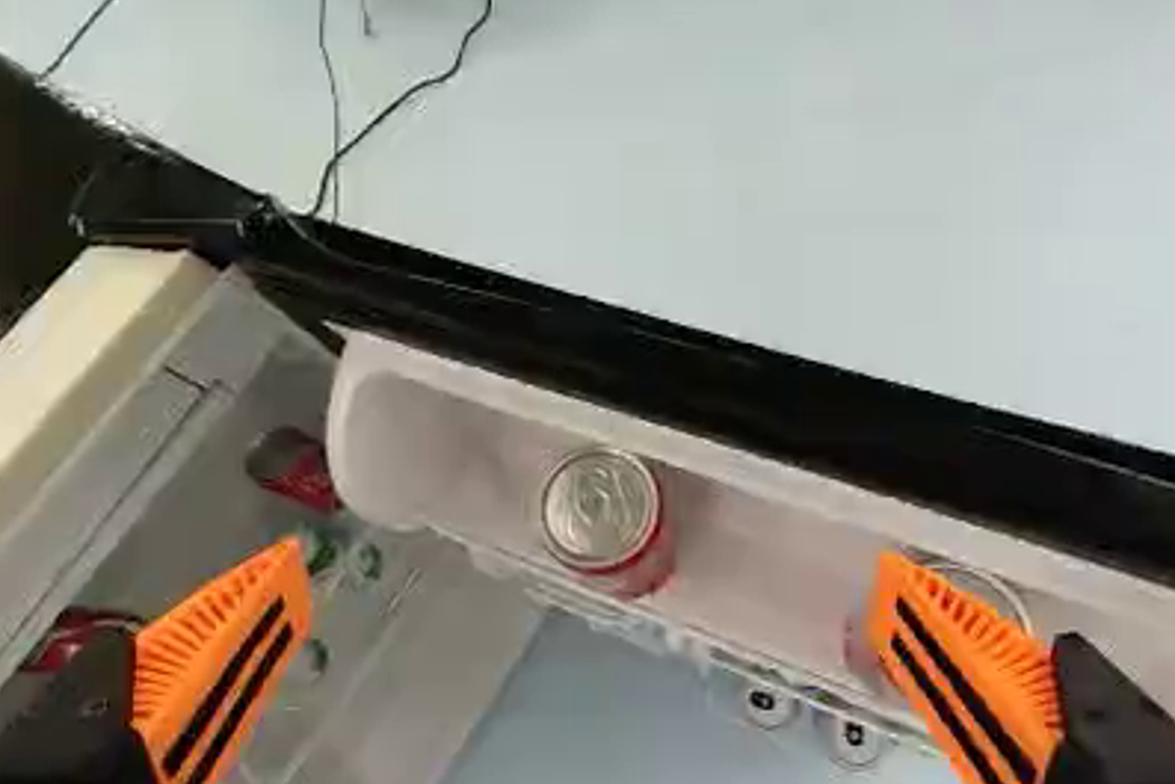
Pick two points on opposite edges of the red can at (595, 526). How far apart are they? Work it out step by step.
Real size ≈ 5.3 cm
Endpoints: (546, 538), (667, 510)
Size in pixels = √((667 - 546)² + (538 - 510)²) = 124 px
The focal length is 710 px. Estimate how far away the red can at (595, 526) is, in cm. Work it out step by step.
Distance = focal length · real size / size in pixels = 710 · 5.3 / 124 = 30.3 cm
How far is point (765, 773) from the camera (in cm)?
89.2
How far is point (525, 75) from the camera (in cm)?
141.8
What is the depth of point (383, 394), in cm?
32.1
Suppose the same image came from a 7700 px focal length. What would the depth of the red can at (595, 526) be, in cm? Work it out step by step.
Distance = focal length · real size / size in pixels = 7700 · 5.3 / 124 = 329.1 cm
